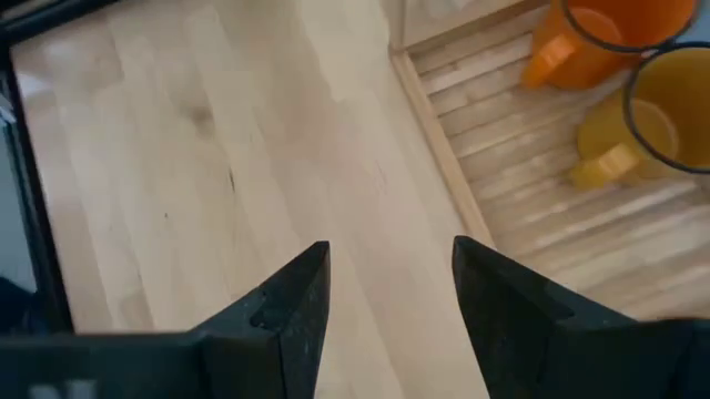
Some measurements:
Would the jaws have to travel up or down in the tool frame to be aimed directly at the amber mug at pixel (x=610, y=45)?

Up

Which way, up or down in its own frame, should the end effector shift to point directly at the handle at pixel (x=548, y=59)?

Up

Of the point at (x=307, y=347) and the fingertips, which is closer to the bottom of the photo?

The point at (x=307, y=347)

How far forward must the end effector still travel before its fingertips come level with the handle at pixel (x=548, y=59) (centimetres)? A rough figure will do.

26 cm

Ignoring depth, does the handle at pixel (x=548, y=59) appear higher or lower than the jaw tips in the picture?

Higher

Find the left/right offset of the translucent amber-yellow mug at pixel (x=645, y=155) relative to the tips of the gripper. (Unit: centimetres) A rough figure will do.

23 cm right

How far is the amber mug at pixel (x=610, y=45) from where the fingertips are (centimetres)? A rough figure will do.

32 cm

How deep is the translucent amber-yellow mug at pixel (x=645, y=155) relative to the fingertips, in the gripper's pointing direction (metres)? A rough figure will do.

0.19 m

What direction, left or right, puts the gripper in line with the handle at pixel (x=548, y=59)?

Right

